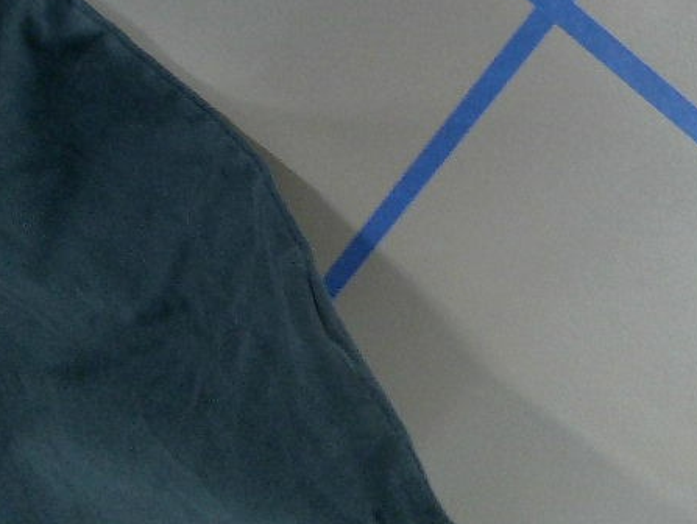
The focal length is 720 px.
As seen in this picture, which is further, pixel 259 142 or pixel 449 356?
pixel 449 356

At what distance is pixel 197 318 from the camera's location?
0.291 metres

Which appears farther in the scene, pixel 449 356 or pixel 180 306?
pixel 449 356

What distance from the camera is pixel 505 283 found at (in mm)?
311

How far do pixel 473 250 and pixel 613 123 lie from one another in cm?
7.7

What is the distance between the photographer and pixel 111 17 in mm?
292

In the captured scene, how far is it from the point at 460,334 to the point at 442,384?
0.027 metres

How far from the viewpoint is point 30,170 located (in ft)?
0.942

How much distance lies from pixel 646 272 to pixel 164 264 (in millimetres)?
199

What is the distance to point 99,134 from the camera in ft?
0.953

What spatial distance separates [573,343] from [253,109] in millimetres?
172

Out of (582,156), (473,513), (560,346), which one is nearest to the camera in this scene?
(582,156)

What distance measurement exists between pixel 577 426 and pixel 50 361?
22.9 cm

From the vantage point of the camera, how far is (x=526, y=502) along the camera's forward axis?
0.349 metres

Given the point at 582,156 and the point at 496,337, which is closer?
the point at 582,156

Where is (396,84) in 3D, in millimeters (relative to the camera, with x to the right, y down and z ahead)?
(19, -71, 287)

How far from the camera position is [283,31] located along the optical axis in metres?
0.286

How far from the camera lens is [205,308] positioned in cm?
29.1

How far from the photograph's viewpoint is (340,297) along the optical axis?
1.053ft

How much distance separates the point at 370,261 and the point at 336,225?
0.022 m

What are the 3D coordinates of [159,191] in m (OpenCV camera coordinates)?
(-0.075, -0.028, 0.291)

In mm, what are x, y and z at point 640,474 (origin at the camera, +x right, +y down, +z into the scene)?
(137, 100, 336)

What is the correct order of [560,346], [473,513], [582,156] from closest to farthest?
1. [582,156]
2. [560,346]
3. [473,513]
